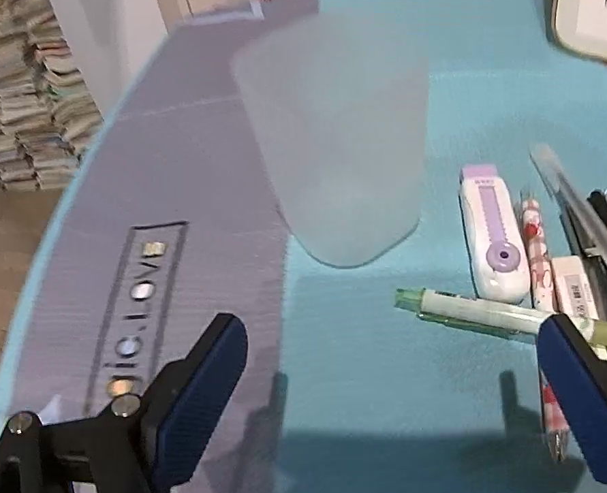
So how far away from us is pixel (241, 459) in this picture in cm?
16.2

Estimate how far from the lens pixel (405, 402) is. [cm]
16.4

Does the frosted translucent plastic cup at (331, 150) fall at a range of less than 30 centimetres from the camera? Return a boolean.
True

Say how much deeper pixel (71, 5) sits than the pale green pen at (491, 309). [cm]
40.7

